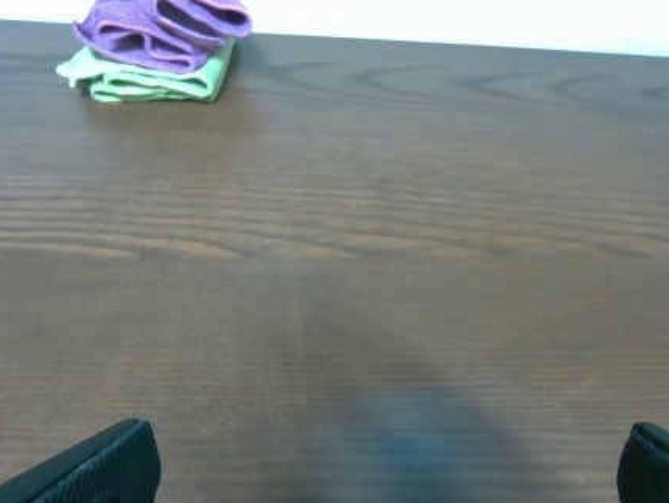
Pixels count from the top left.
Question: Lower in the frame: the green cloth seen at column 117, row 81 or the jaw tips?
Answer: the jaw tips

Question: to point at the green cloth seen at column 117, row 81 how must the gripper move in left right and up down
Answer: 222 mm left / 28 mm up

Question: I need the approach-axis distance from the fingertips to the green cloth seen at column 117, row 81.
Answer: 370 mm

